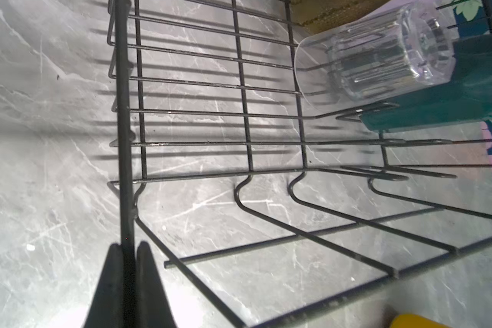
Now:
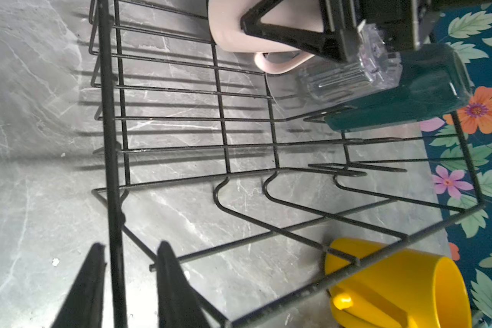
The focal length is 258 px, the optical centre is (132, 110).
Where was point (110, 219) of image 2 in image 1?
moved
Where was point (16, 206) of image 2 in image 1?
[80, 305]
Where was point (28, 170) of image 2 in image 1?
[90, 268]
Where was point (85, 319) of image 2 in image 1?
on the gripper
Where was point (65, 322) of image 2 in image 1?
on the gripper
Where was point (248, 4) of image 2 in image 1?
moved
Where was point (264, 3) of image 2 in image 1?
moved
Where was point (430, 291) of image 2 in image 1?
out of view
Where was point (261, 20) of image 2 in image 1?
moved
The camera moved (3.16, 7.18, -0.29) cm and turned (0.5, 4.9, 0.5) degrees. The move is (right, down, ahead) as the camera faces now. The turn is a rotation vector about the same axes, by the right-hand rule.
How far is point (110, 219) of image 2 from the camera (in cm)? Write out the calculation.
In image 1: it moved, so can't triangulate
Estimated depth: about 9.4 cm
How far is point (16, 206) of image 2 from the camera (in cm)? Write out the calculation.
In image 1: (80, 305)
Lens distortion: small, but non-square pixels can throw off triangulation
Estimated depth: about 18.7 cm
